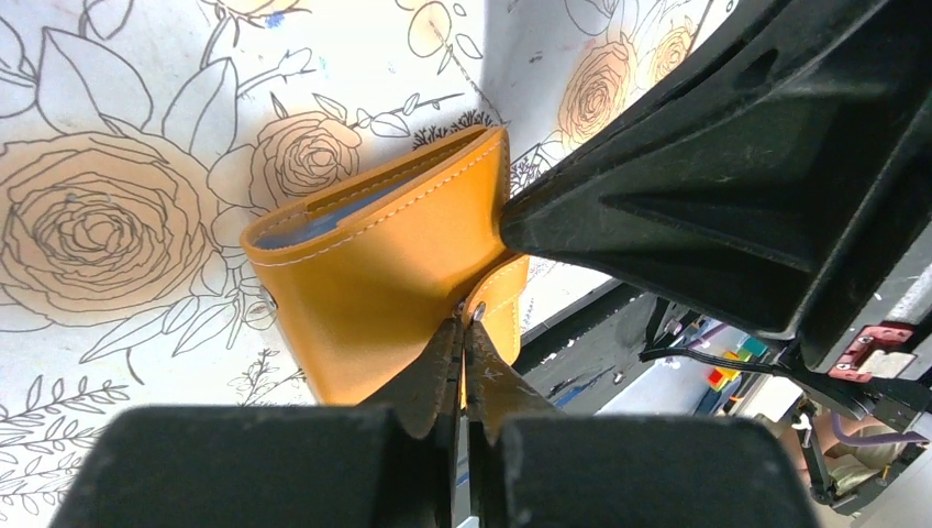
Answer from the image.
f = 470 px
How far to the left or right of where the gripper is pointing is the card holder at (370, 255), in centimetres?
Left by 2.1cm.

